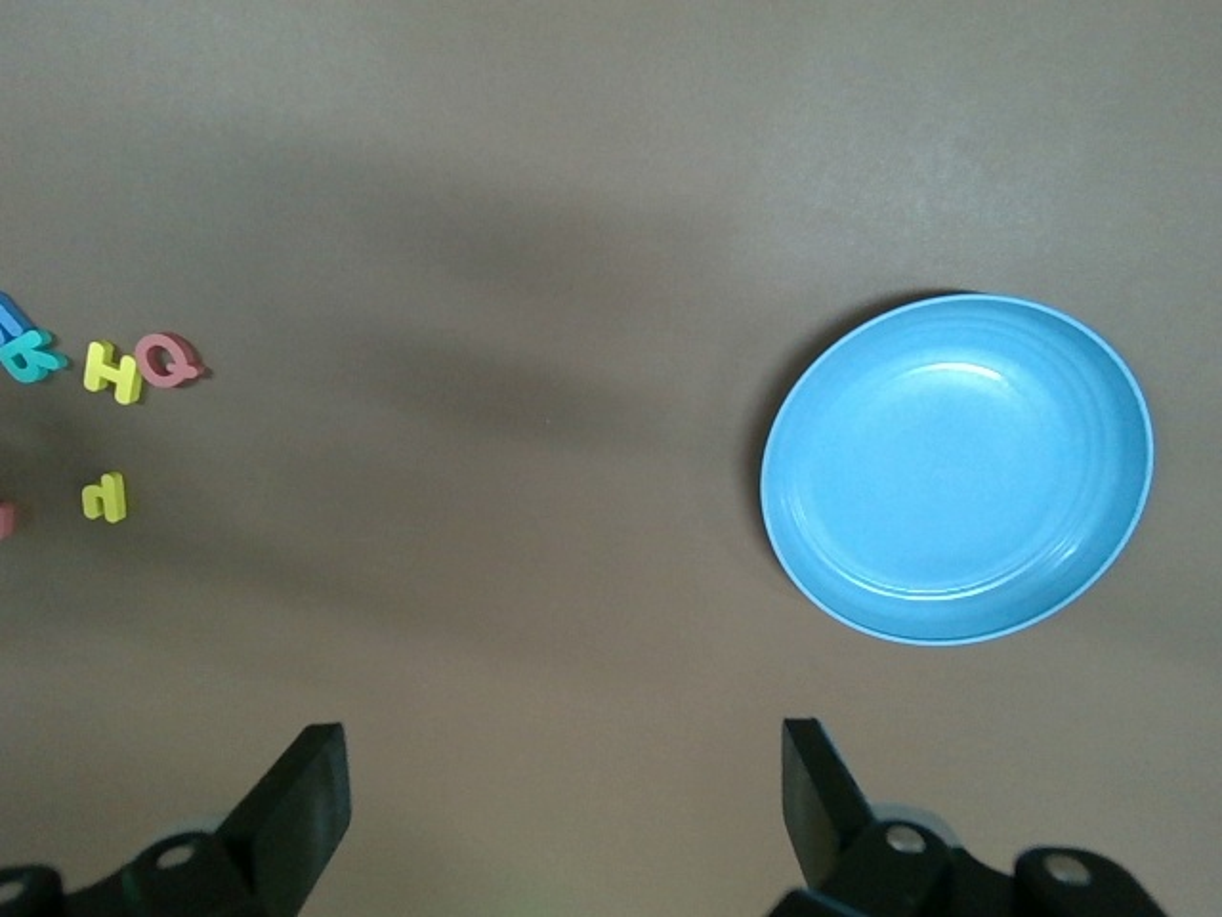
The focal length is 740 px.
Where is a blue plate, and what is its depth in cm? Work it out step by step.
Location: (961, 457)
Edge pixels: (762, 469), (1152, 469)
Size in pixels = 1152 - 762 = 390 px
True size ≈ 19.5 cm
Distance = focal length * true size / size in pixels = 740 * 19.5 / 390 = 37.0 cm
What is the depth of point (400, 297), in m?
0.413
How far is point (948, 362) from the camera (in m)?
0.388
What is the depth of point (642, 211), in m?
0.384
